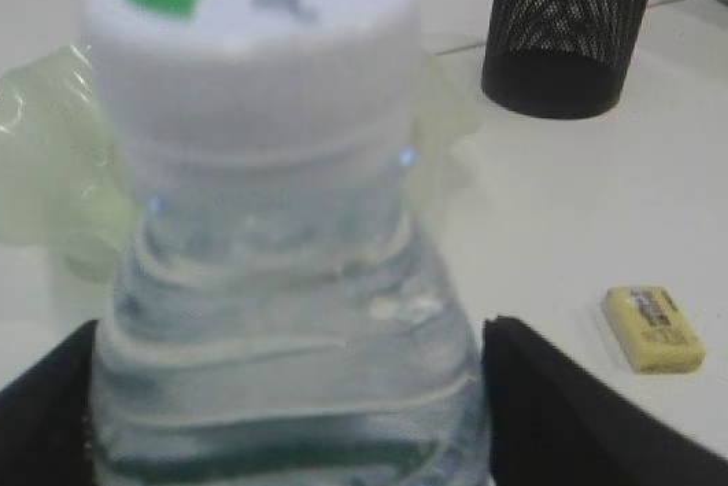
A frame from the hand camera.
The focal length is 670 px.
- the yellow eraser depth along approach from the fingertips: 0.106 metres.
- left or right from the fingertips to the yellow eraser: Right.
